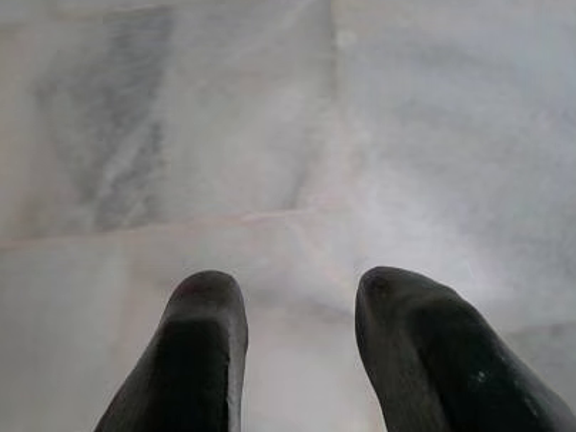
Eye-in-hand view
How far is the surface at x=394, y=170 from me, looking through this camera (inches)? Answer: 26
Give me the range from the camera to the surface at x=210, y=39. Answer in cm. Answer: 66
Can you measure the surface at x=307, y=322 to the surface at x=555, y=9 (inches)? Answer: 18
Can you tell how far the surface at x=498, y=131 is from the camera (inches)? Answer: 26
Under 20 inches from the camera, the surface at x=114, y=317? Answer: No.
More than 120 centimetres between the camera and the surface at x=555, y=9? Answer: No.
